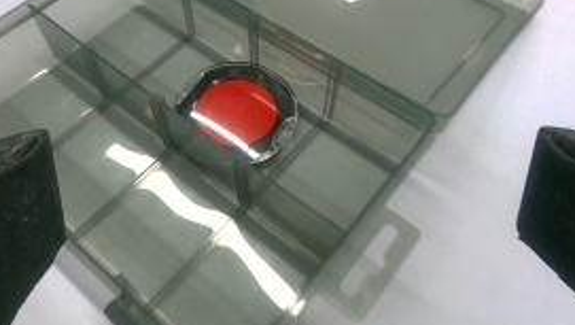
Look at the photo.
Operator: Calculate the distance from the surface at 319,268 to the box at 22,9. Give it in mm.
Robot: 191 millimeters
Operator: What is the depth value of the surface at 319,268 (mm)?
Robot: 177 millimeters
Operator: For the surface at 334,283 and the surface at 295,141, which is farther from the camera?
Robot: the surface at 295,141
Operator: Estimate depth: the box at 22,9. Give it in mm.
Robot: 220 millimeters
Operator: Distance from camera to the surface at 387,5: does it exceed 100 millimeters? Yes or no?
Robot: yes
